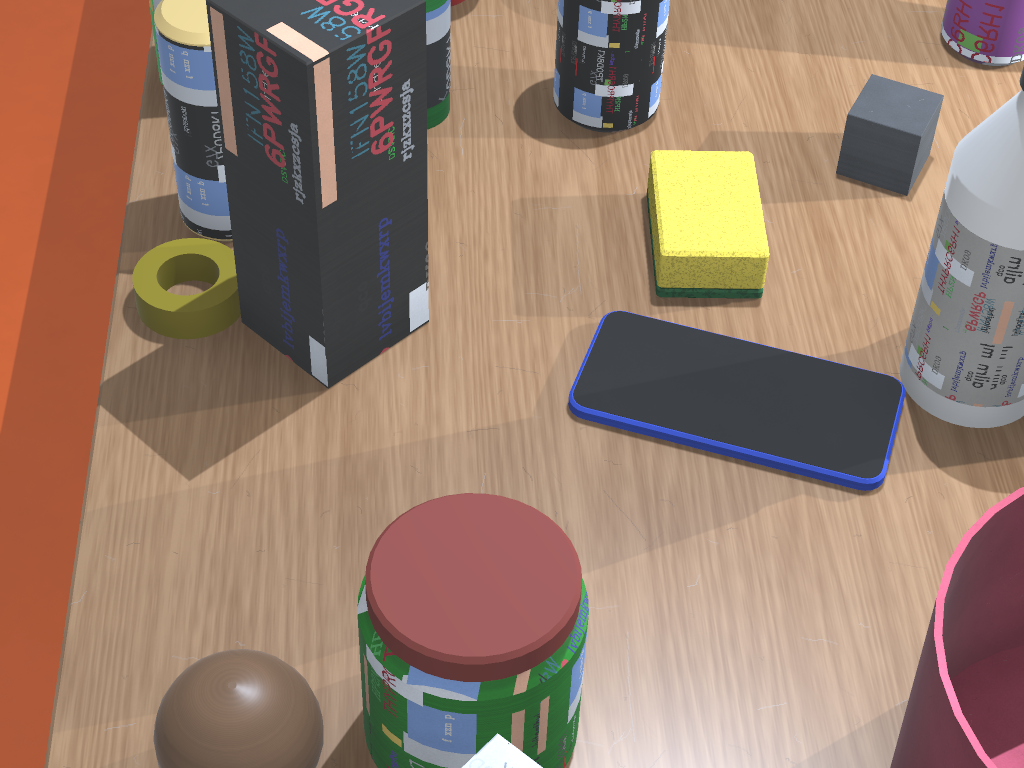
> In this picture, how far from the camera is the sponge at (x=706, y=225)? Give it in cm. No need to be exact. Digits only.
94
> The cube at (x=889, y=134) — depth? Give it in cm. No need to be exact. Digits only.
99
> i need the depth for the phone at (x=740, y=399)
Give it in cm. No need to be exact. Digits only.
89
